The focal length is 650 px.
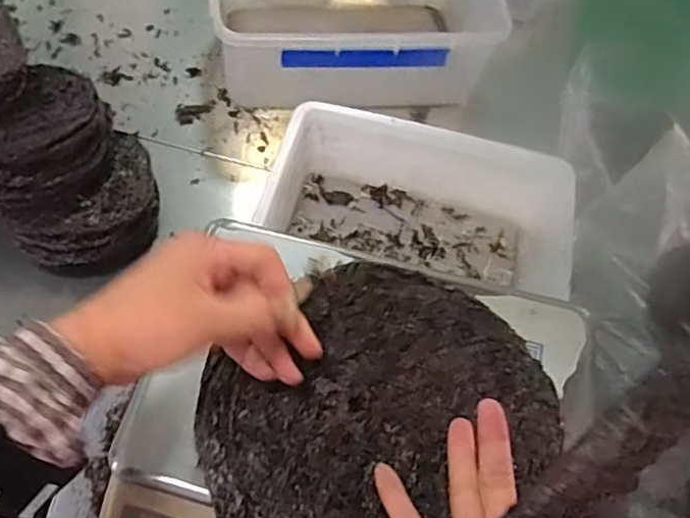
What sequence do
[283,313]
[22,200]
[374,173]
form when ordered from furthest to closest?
1. [374,173]
2. [22,200]
3. [283,313]

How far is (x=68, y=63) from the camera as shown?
1003mm

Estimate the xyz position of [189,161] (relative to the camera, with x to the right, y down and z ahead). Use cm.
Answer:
(-23.2, -14.3, 93.5)

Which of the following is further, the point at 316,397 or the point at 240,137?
the point at 240,137

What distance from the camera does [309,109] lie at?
86.3 cm

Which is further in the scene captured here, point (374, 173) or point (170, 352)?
point (374, 173)

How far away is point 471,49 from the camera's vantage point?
1007mm

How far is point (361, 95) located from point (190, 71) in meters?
0.278

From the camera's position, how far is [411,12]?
119.9 centimetres

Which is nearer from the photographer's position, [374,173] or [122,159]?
[122,159]

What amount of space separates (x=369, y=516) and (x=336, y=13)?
1.014 m

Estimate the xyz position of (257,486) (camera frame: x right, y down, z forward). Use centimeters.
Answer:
(-5.1, 13.1, 36.0)

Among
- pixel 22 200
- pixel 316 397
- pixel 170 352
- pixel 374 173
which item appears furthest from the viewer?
pixel 374 173

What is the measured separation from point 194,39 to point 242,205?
36.0cm

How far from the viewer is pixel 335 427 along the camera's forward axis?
390mm

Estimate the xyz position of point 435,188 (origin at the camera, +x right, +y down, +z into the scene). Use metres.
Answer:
(0.120, -0.097, 0.929)

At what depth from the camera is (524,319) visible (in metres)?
0.517

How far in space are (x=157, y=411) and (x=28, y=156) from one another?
1.321ft

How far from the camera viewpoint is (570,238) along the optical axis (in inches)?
31.89

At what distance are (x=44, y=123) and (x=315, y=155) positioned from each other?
0.359m

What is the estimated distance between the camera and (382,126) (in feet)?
2.953

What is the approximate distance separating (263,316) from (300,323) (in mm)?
38

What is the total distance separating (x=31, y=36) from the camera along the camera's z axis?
1.020 metres
